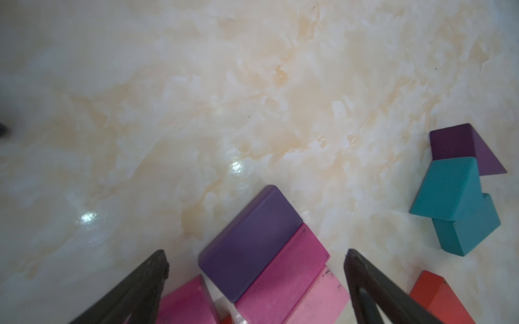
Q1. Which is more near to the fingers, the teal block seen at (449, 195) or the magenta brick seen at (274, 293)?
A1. The magenta brick

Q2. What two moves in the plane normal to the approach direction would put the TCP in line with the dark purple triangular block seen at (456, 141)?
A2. 17.2 cm right; 2.9 cm up

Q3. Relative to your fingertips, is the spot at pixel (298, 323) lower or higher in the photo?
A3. Lower

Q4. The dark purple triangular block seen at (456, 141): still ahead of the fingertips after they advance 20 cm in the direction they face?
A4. No

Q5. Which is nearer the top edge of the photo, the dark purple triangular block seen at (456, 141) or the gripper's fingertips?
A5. The dark purple triangular block seen at (456, 141)

